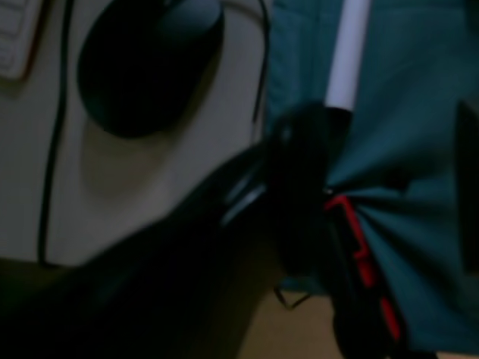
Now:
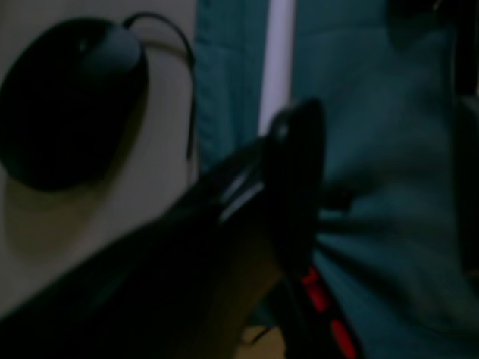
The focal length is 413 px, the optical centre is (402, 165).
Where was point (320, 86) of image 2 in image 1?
[390, 64]
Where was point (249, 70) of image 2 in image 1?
[322, 39]
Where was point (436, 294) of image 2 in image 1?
out of view
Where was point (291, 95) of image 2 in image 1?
[360, 70]
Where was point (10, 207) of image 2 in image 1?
[85, 148]
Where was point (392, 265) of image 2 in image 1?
[444, 251]
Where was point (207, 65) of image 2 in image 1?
[283, 30]
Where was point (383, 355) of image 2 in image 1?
[426, 339]
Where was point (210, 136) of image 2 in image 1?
[277, 100]
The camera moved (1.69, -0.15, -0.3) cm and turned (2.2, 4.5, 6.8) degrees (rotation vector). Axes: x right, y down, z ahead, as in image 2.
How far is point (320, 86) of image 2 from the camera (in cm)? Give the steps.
In image 1: (390, 64)
Lens distortion: small
Without the rotation = (390, 64) rotated by (-2.2, -4.5, -6.8) degrees = (347, 84)
Disparity in x = 347 − 320 = 27 px
Pixels from centre = 347 − 402 = -55 px
Depth = (focal length × move right − pixels from centre × move ahead) / disparity = (413 × 1.69 − (-55) × (-0.3)) / 27 = (697.97 − 16.5) / 27 = 681.47 / 27 = 25.2 cm
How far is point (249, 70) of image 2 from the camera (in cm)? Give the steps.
In image 1: (322, 39)
Lens distortion: small
Without the rotation = (322, 39) rotated by (-2.2, -4.5, -6.8) degrees = (275, 66)
Disparity in x = 275 − 249 = 26 px
Pixels from centre = 275 − 402 = -127 px
Depth = (focal length × move right − pixels from centre × move ahead) / disparity = (413 × 1.69 − (-127) × (-0.3)) / 26 = (697.97 − 38.1) / 26 = 659.87 / 26 = 25.4 cm
